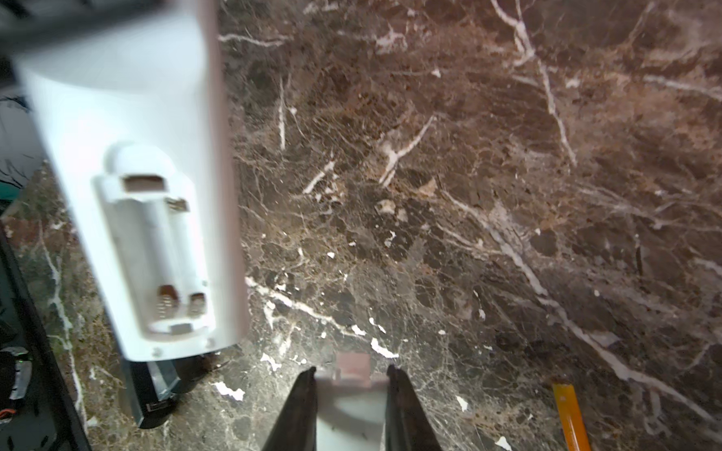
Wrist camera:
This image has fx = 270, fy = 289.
Range to the orange battery at (570,425)?
Answer: Approx. 156 mm
So how far away from us is the point at (419,25) in this picture?
Answer: Approx. 267 mm
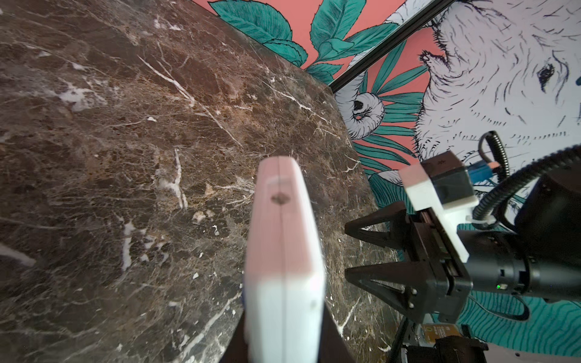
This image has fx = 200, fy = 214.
Range to the point at (163,69)?
Answer: Approx. 280 mm
So how far away from us is the point at (257,83) in this picture?
Answer: Approx. 432 mm
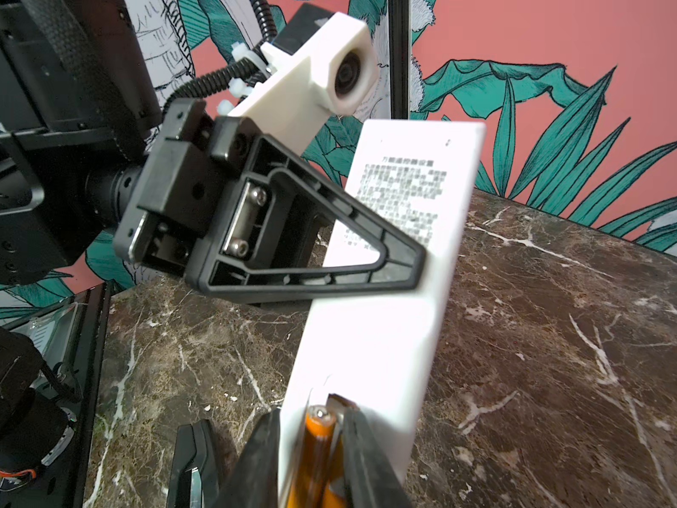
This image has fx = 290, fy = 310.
Range to the remote at (382,317)?
Answer: Approx. 105 mm
So how far away from us is the table at (567,353) in this picture?
Answer: Approx. 320 mm
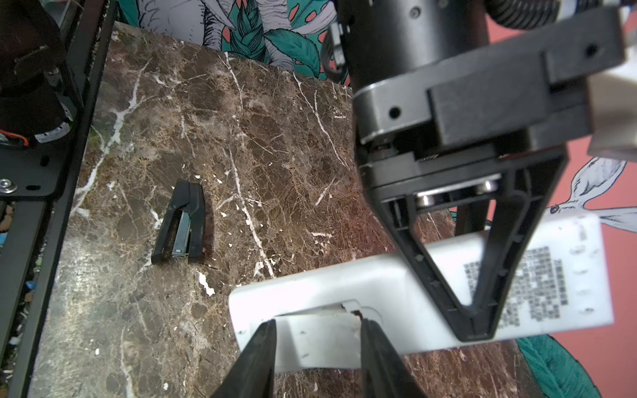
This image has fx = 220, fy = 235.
Range to the point at (548,237)?
Answer: Approx. 96 mm
So how far away from us is the small white battery cover at (317,344) in this picture?
Answer: Approx. 116 mm
